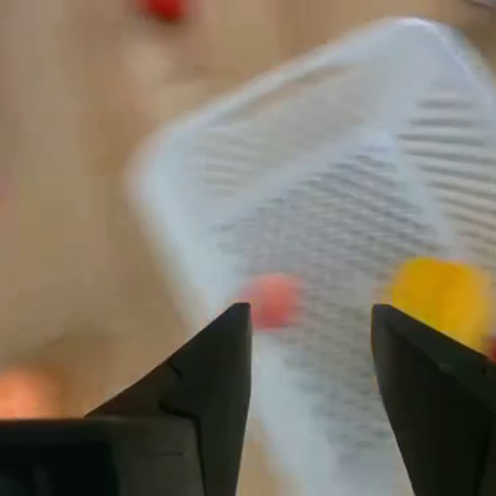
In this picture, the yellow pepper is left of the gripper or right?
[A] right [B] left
A
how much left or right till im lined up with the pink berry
left by 1.4 centimeters
